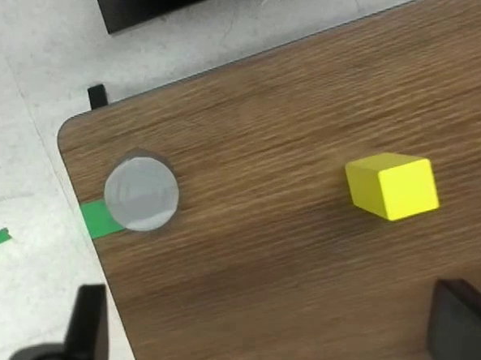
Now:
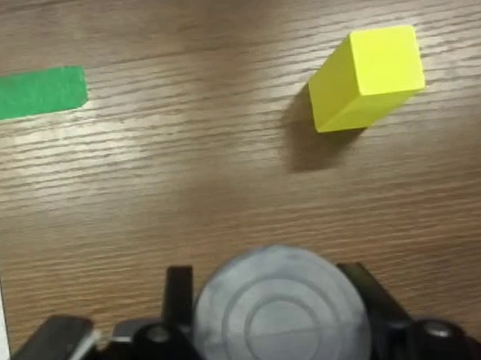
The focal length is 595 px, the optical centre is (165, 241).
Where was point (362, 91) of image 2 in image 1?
[388, 210]
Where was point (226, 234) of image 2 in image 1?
[289, 290]
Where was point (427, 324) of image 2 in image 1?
on the gripper
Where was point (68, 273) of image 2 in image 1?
[177, 333]
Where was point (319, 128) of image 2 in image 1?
[355, 202]
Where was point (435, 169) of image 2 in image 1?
[449, 218]
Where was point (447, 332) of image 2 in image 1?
on the gripper
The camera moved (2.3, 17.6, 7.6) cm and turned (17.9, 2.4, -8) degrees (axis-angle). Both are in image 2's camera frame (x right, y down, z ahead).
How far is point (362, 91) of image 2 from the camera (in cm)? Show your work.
Same point in image 1: (388, 210)
Lens distortion: small
Corrected for the turn = (388, 210) rotated by (-17.9, -2.4, 8) degrees = (357, 429)
Disparity in y = 429 - 91 = 338 px
Pixels from centre = 429 - 241 = 188 px
Depth = (focal length * move down - pixels from centre * move ahead) / disparity = (595 * 17.6 - 188 * 7.6) / 338 = (10472 - 1428.8) / 338 = 9043.2 / 338 = 26.8 cm
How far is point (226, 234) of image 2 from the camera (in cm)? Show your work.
Same point in image 1: (289, 290)
Lens distortion: small
Corrected for the turn = (289, 290) rotated by (-17.9, -2.4, 8) degrees = (250, 504)
Disparity in y = 504 - 234 = 270 px
Pixels from centre = 504 - 241 = 263 px
Depth = (focal length * move down - pixels from centre * move ahead) / disparity = (595 * 17.6 - 263 * 7.6) / 270 = (10472 - 1998.8) / 270 = 8473.2 / 270 = 31.4 cm
